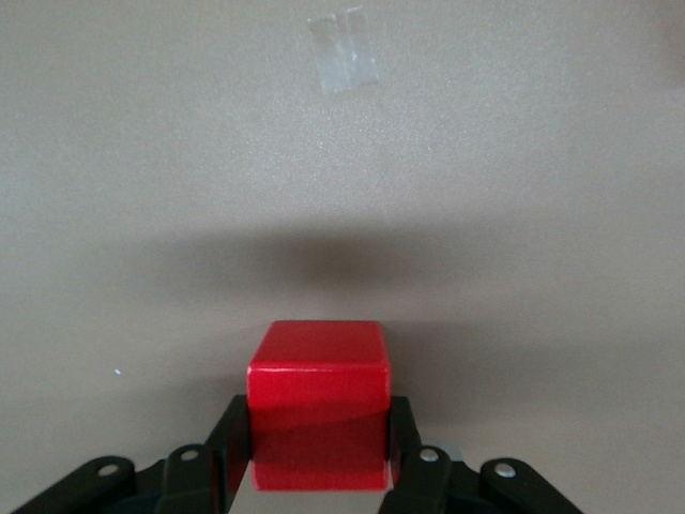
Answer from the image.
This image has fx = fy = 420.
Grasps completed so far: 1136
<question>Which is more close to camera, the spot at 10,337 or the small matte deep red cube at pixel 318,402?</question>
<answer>small matte deep red cube at pixel 318,402</answer>
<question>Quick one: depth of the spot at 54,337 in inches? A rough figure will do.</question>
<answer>7</answer>
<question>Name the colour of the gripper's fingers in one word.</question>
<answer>Black</answer>
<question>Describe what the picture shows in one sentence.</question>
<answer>A black two-fingered gripper holds a red block above a plain pale grey surface with a piece of clear tape stuck to it.</answer>
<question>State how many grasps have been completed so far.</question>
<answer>So far, 1136 grasps have been completed.</answer>
